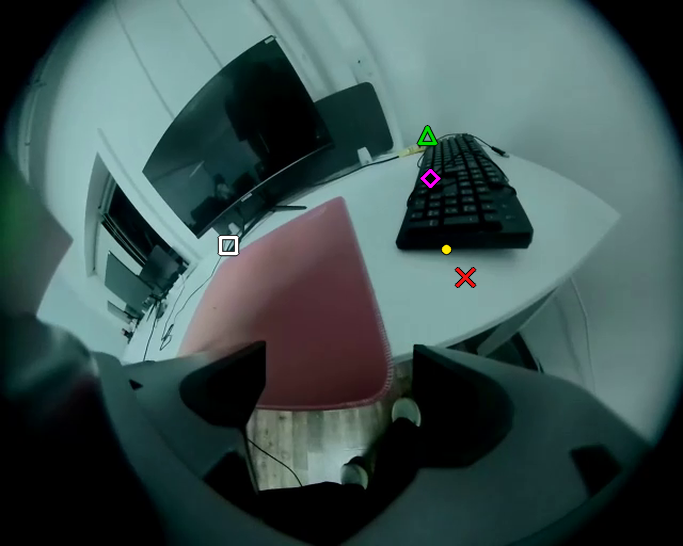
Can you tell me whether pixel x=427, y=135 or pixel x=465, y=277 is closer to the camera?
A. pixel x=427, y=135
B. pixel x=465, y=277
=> B.
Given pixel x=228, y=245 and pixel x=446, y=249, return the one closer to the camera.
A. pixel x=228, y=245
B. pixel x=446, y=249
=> B.
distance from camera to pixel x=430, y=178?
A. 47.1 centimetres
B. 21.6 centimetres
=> B.
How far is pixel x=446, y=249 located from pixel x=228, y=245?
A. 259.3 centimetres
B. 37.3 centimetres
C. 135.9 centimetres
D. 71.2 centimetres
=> D.
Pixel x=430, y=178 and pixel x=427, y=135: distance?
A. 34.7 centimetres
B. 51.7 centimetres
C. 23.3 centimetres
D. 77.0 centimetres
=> B.
